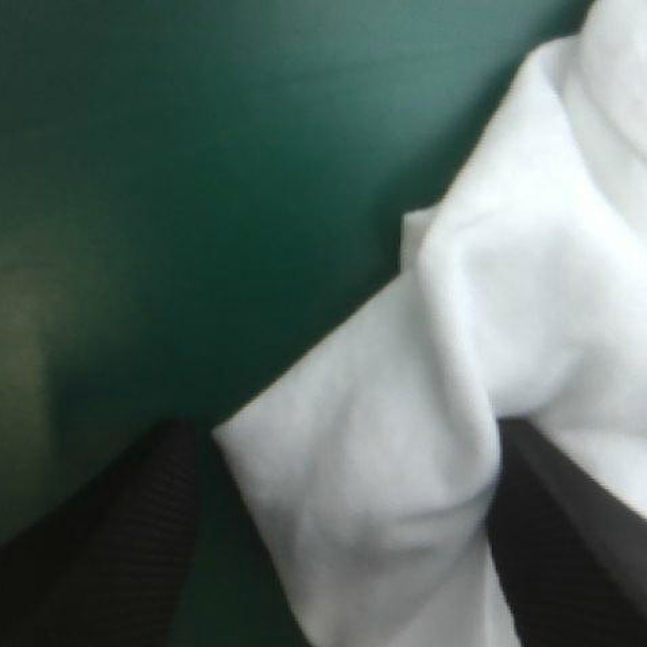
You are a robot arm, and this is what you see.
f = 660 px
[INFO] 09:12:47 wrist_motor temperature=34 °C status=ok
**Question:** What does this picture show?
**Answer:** A close-up view from a gripper shows a crumpled white cloth over a dark green surface, with two dark gripper fingers at the bottom.

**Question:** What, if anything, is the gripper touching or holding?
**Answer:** The right-hand finger appears to be touching a white cloth, but the fingers are not closed around it.

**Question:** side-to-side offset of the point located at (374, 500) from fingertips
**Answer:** 4 mm to the right.

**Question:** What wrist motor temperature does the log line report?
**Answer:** The log line reports 34 °C.

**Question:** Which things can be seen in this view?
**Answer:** A white cloth, a dark green surface and two dark gripper fingers.

